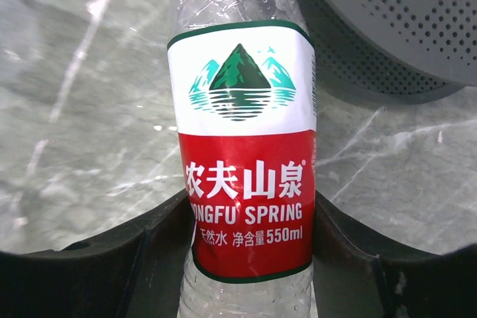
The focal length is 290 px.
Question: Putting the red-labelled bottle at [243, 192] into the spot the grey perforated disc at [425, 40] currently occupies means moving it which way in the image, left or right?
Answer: Right

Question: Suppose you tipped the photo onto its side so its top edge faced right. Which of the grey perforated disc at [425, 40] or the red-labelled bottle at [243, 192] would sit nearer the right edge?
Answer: The grey perforated disc

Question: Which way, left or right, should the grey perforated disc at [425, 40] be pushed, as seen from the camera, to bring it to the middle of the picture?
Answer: Left

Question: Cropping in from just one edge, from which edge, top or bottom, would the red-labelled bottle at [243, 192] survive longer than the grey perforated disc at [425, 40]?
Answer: Top

